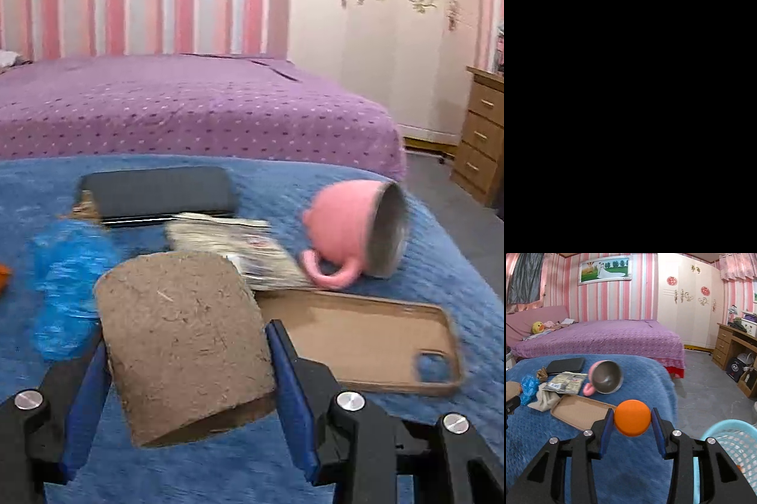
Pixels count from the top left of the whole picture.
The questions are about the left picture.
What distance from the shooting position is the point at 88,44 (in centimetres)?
231.3

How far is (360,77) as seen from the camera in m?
2.225

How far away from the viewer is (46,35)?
85.93 inches

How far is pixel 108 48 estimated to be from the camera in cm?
236.1

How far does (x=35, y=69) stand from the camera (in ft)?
5.263

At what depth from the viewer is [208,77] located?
1.195 metres

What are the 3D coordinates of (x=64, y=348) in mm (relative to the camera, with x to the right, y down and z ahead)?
(-105, 57, 189)

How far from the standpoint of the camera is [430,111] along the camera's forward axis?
2407mm

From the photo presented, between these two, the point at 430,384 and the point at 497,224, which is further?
the point at 497,224

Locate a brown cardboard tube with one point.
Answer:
(185, 345)

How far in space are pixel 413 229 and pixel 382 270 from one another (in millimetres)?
94

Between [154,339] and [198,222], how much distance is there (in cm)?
21.2

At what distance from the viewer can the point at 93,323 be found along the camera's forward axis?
20.6 centimetres

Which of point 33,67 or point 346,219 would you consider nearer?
point 346,219

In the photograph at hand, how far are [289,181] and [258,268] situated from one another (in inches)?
7.04

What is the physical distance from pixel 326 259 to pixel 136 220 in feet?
0.554

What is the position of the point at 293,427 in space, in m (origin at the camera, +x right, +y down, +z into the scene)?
(0.012, 0.043, 0.084)

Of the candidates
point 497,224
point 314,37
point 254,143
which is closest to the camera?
point 254,143
